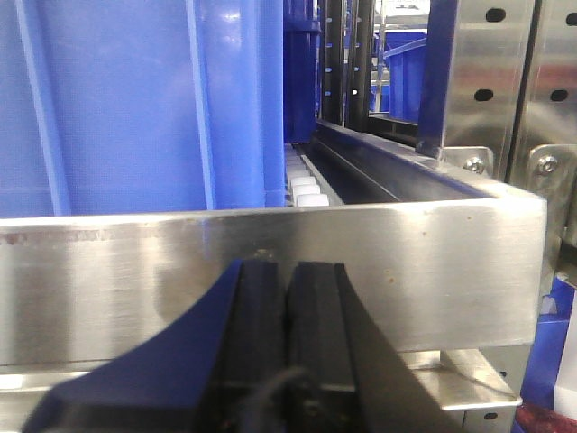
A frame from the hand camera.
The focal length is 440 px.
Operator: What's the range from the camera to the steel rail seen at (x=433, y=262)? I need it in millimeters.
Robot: 199 millimeters
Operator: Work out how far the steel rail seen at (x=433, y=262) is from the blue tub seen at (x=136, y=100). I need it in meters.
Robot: 0.150 meters
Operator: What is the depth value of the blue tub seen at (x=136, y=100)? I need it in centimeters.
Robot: 19.9 centimeters
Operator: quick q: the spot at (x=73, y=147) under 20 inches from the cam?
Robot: Yes
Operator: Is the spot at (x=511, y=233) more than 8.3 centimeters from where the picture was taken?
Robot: Yes
